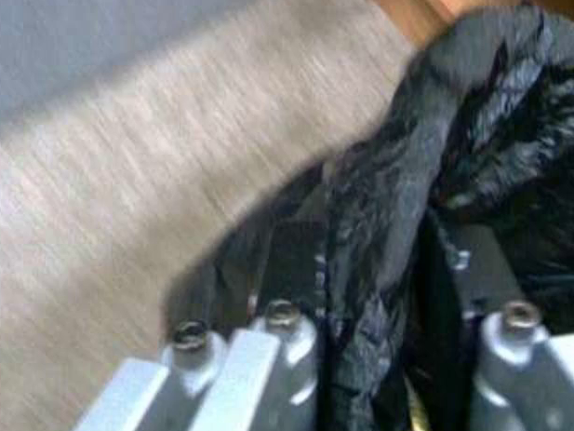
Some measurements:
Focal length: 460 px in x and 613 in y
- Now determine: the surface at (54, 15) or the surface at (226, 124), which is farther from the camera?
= surface at (226, 124)
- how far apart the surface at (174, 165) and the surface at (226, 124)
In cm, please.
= 6.6
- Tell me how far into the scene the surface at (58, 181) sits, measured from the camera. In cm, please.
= 39.6
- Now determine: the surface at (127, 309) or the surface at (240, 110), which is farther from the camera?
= surface at (240, 110)
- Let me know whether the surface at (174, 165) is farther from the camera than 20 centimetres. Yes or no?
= yes
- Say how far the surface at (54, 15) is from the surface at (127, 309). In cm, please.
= 16.9
